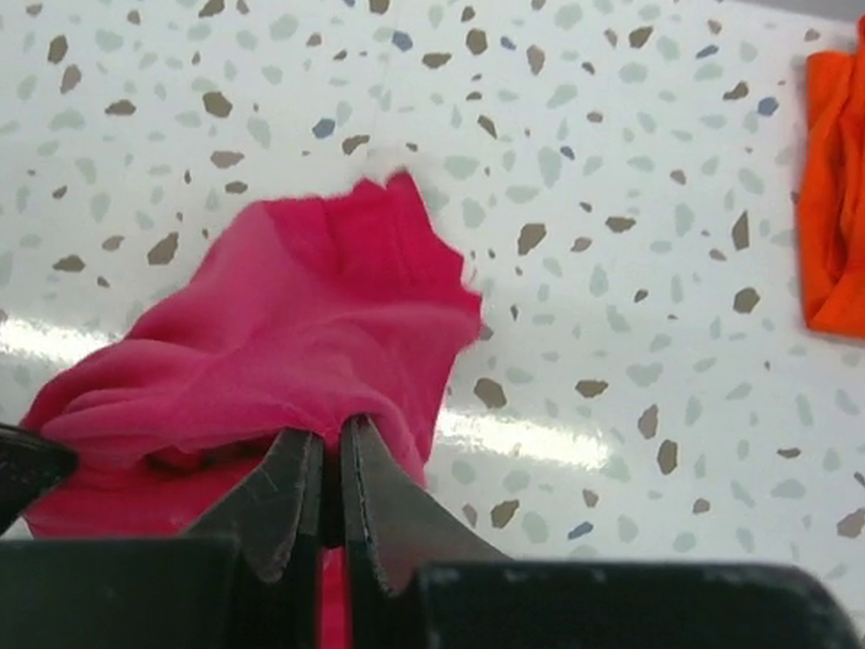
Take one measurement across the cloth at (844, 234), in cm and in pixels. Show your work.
Physical size: about 18.1 cm
Edge pixels: (844, 54), (844, 334)
Size in pixels = 334 - 54 = 280 px
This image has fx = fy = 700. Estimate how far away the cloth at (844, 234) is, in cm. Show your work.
Distance from the camera = focal length * physical size / size in pixels = 700 * 18.1 / 280 = 45.3 cm
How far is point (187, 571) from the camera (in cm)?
3.4
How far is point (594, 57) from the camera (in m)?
0.46
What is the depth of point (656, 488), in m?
0.41
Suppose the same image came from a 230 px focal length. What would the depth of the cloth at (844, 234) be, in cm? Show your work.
Distance from the camera = focal length * physical size / size in pixels = 230 * 18.1 / 280 = 14.9 cm
